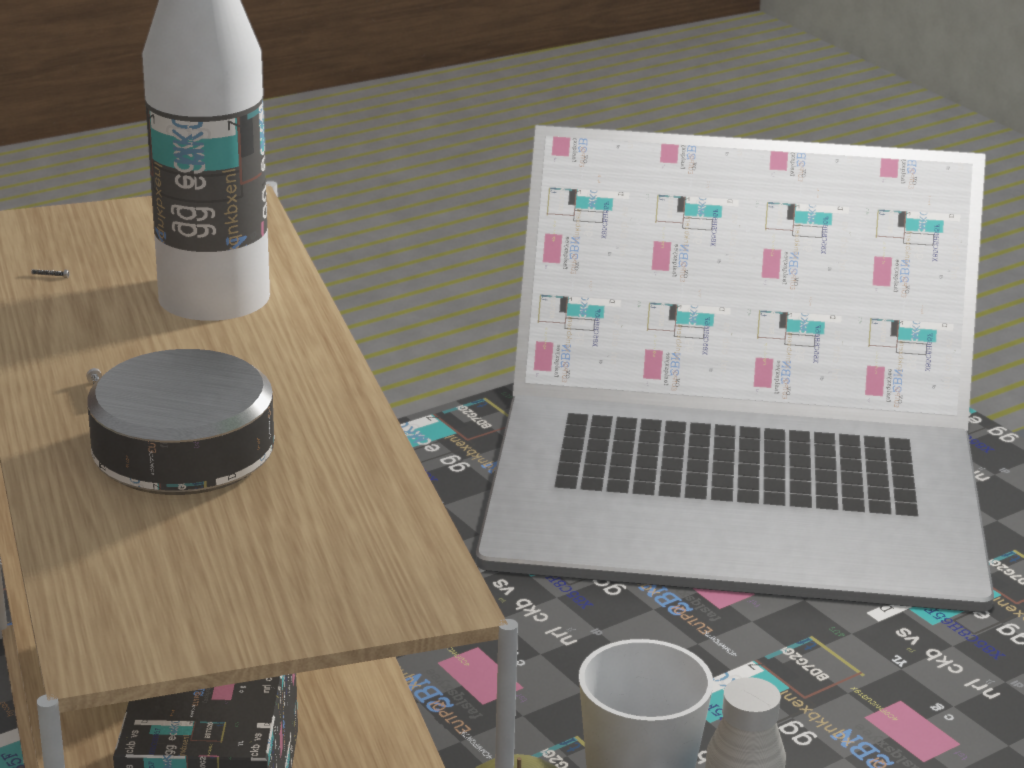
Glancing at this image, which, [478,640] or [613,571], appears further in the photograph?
[613,571]

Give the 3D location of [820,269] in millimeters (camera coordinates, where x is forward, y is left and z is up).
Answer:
(1611, -242, 90)

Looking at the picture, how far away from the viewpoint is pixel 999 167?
177.02 inches

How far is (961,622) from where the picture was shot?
1380 millimetres

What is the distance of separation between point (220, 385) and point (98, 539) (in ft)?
0.320

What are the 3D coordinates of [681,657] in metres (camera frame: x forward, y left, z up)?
(1.168, -0.097, -0.156)

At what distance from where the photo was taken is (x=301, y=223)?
414.6 cm

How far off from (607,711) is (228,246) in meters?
0.324

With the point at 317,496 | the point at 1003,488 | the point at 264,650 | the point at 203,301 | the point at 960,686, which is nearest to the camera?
the point at 264,650

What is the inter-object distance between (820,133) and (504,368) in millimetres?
1365

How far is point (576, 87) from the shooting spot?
4.875 metres

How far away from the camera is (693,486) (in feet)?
4.928

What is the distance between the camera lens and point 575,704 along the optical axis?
1291 mm

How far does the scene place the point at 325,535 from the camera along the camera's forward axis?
907mm

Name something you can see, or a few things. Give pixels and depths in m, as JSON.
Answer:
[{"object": "can", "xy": [181, 421], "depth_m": 0.922}]

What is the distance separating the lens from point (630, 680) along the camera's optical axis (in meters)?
1.182

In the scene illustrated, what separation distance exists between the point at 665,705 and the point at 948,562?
1.071 feet

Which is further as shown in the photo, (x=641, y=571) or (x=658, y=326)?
(x=658, y=326)
